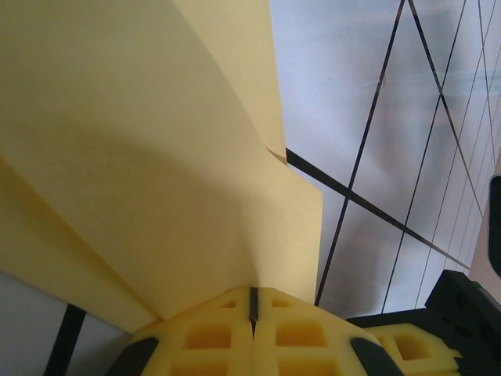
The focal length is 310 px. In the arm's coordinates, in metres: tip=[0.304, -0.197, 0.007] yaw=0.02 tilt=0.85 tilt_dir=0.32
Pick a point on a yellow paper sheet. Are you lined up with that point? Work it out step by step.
Yellow paper sheet: pixel (42, 251)
Where the gripper would land if lowered vertically: (246, 298)
Offset right in the picture ≈ -0.050 m
Offset up in the picture ≈ 0.033 m
Picture right, in the arm's axes = (cos(yaw), sin(yaw)) = (cos(0.02), sin(0.02)) = (1.000, 0.020)
Picture up, in the arm's axes = (-sin(yaw), cos(yaw)) = (-0.020, 1.000)
Move = offset right * picture right + offset up * picture up = -0.050 * (1.000, 0.020) + 0.033 * (-0.020, 1.000) = (-0.051, 0.032) m
Goal = tip + move = (0.304, -0.197) + (-0.051, 0.032) = (0.253, -0.165) m
Length of the move = sqrt((-0.051)^2 + 0.032^2) = 0.060 m
Lined up (within 0.02 m)? 0.060 >= 0.02, so no
